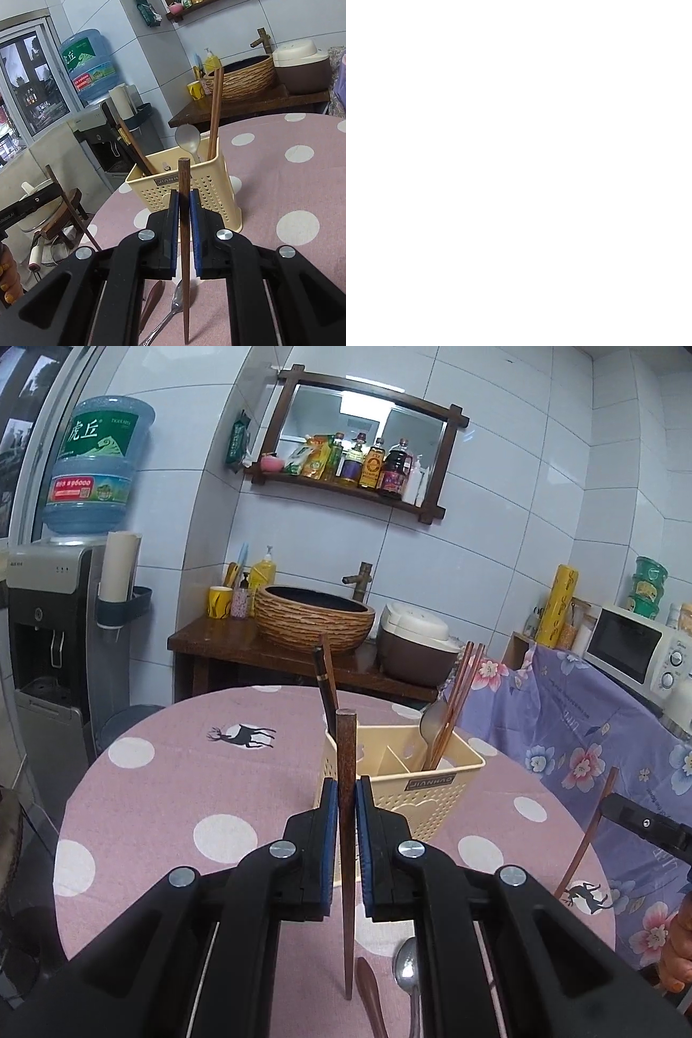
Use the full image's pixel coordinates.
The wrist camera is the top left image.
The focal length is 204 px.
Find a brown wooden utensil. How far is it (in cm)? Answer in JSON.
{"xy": [152, 301], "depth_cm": 23.5}
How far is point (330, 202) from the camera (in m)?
0.264
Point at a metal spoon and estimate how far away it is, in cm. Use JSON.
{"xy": [187, 136], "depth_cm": 29.5}
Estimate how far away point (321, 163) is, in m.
0.352
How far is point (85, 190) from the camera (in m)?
1.126
